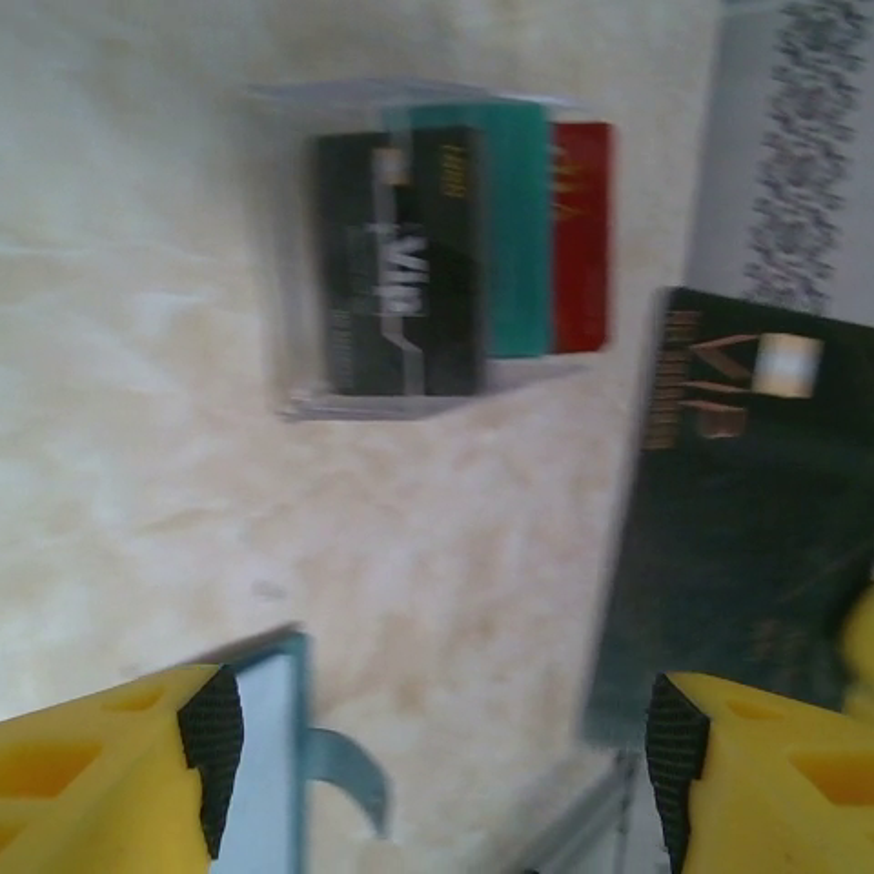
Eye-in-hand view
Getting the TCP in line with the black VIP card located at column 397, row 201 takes 1.6 centimeters left and 4.1 centimeters up.
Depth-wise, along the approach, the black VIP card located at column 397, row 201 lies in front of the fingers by 17.3 centimeters.
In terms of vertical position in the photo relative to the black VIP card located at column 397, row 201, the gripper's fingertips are further down.
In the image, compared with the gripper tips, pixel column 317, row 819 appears lower.
